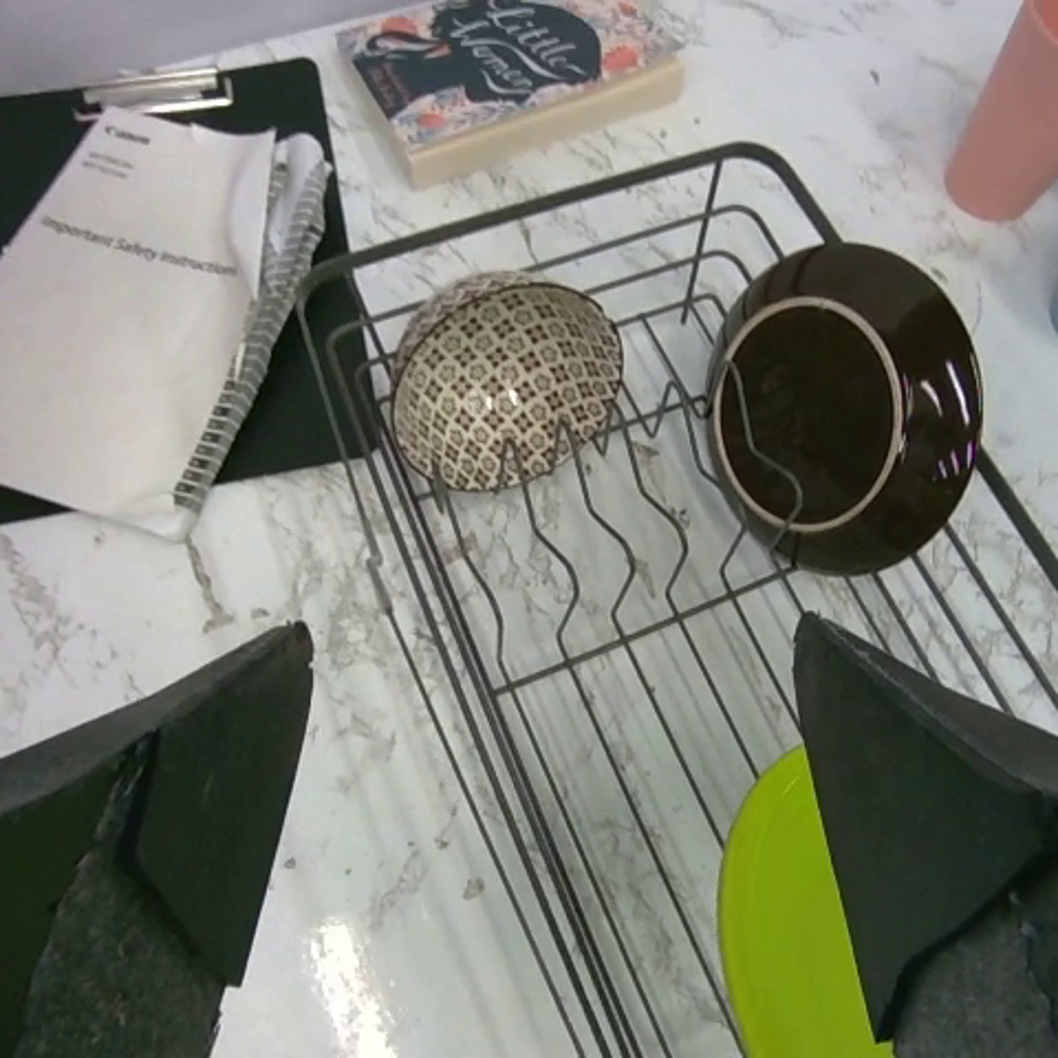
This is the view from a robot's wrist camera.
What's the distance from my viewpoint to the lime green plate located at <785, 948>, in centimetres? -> 24.7 centimetres.
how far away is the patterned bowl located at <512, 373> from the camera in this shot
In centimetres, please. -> 45.6 centimetres.
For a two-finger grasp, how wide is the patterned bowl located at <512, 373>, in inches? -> 4.3 inches.
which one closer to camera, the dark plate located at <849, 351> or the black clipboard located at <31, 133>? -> The dark plate.
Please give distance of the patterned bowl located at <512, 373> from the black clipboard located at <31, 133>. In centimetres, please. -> 36.8 centimetres.
